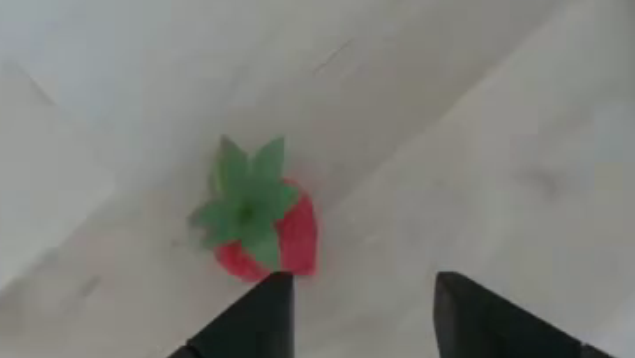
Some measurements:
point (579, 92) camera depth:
19.2 cm
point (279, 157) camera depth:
17.9 cm
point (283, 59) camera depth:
17.9 cm
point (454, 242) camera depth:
18.8 cm
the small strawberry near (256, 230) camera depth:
17.1 cm
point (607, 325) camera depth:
19.7 cm
